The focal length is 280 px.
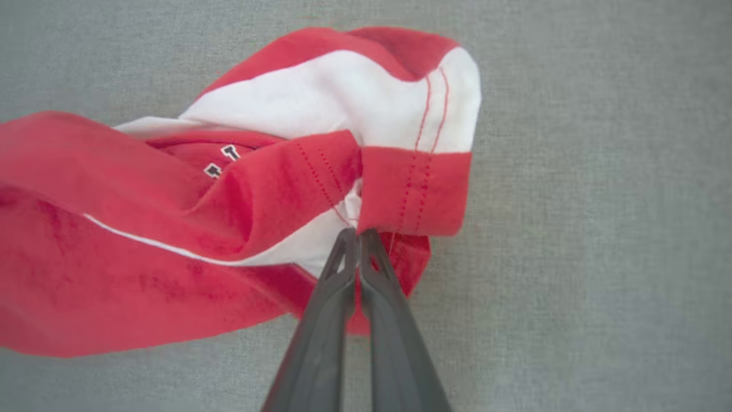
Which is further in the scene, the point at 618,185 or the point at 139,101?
the point at 139,101

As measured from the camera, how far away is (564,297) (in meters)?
0.140

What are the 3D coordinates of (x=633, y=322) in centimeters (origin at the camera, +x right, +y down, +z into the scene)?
(13.7, 4.9, 13.7)

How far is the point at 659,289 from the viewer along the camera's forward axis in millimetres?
136

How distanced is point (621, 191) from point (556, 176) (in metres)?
0.034

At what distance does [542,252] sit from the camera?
14.1 centimetres

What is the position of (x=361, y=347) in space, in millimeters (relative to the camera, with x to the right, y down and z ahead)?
(-3, 64, 148)

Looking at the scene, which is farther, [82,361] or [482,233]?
[82,361]

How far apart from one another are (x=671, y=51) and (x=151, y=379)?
356 millimetres

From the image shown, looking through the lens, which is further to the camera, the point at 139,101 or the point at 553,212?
the point at 139,101

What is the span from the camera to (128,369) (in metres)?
0.163

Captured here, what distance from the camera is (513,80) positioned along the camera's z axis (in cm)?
14.6

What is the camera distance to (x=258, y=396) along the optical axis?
15.1 cm

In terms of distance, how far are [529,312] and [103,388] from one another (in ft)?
0.848

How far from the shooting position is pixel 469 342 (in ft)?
0.474

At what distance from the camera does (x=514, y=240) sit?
0.142 metres

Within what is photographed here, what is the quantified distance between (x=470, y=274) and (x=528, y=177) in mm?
58

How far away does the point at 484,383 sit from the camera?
144 millimetres

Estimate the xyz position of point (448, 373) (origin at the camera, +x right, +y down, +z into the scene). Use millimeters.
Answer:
(42, 77, 146)

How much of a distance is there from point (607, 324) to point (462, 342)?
2.93 inches

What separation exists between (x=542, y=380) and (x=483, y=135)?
0.431 ft
